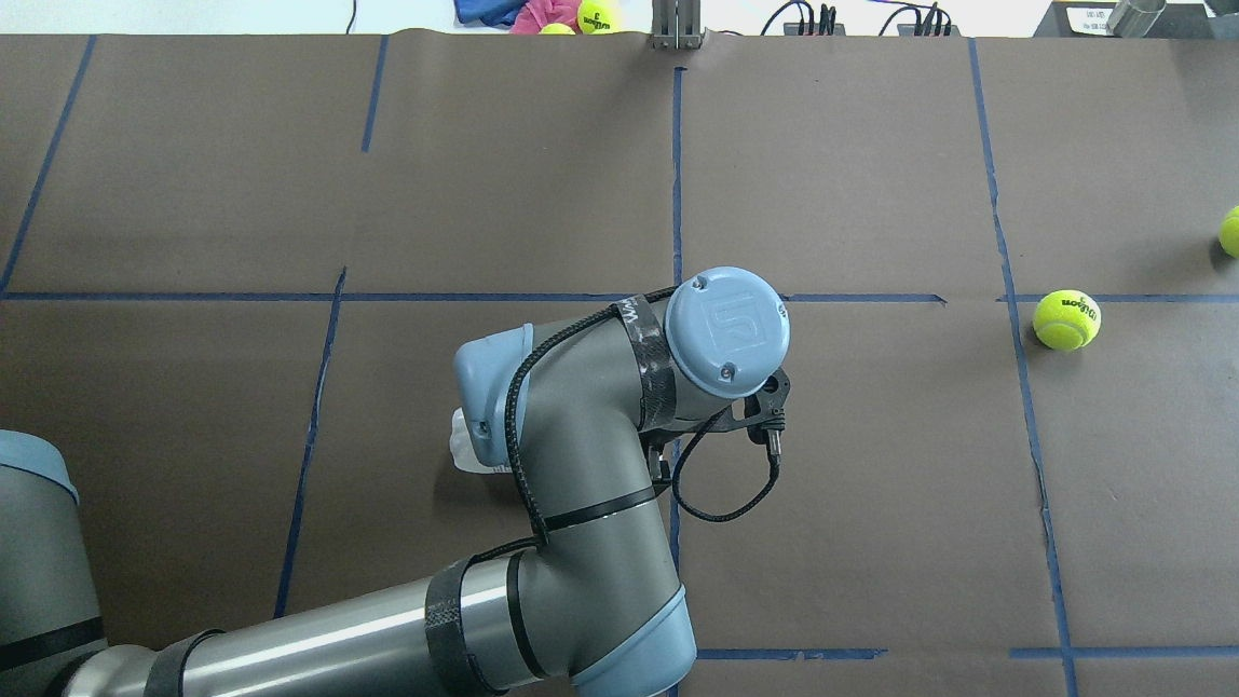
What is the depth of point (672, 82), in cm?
101.6
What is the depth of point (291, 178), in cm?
95.0
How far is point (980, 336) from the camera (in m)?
0.888
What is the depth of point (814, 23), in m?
1.121
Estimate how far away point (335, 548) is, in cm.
79.0
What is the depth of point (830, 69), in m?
1.022
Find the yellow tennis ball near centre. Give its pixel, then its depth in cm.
(1067, 320), 82.5 cm
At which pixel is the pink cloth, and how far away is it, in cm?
(533, 15), 116.0 cm
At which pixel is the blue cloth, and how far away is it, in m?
(500, 12), 1.173 m
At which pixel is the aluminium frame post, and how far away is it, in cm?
(676, 24), 99.0 cm
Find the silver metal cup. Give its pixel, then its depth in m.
(1130, 18), 1.079 m
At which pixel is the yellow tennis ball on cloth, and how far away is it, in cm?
(594, 16), 111.8 cm
